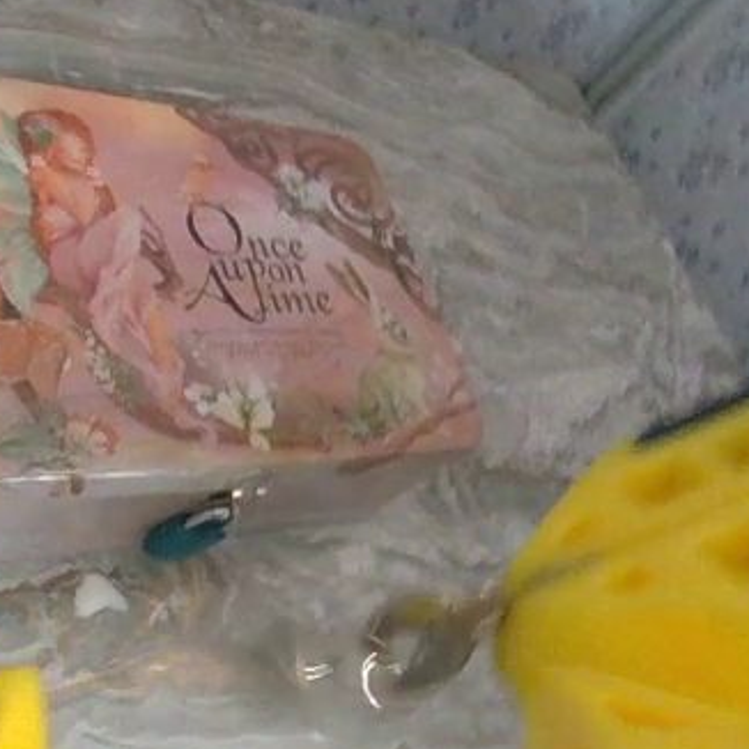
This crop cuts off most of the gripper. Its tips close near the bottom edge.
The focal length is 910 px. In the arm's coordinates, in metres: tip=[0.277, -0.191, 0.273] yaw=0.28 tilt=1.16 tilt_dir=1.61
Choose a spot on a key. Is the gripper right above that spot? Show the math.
Key: pixel (191, 534)
Spot straight below the gripper: below the picture
Gap right in the picture ≈ 0.076 m
Gap up in the picture ≈ 0.137 m
Picture right, in the arm's axes = (cos(yaw), sin(yaw)) = (cos(0.28), sin(0.28)) = (0.961, 0.276)
Picture up, in the arm's axes = (-sin(yaw), cos(yaw)) = (-0.276, 0.961)
Move = gap right × picture right + gap up × picture up = 0.076 × (0.961, 0.276) + 0.137 × (-0.276, 0.961) = (0.035, 0.153) m
Goal = tip + move = (0.277, -0.191) + (0.035, 0.153) = (0.312, -0.038) m
Length of the move = √(0.035² + 0.153²) = 0.157 m
Lined up (within 0.02 m)? 0.157 ≥ 0.02, so no
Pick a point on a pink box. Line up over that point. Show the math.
Pink box: pixel (145, 286)
Spot straight below the gripper: below the picture
Gap right in the picture ≈ 0.030 m
Gap up in the picture ≈ 0.210 m
Picture right, in the arm's axes = (cos(yaw), sin(yaw)) = (cos(0.28), sin(0.28)) = (0.961, 0.276)
Picture up, in the arm's axes = (-sin(yaw), cos(yaw)) = (-0.276, 0.961)
Move = gap right × picture right + gap up × picture up = 0.030 × (0.961, 0.276) + 0.210 × (-0.276, 0.961) = (-0.029, 0.210) m
Goal = tip + move = (0.277, -0.191) + (-0.029, 0.210) = (0.248, 0.019) m
Length of the move = √((-0.029)² + 0.210²) = 0.212 m
Already lined up (within 0.02 m)? 0.212 ≥ 0.02, so no
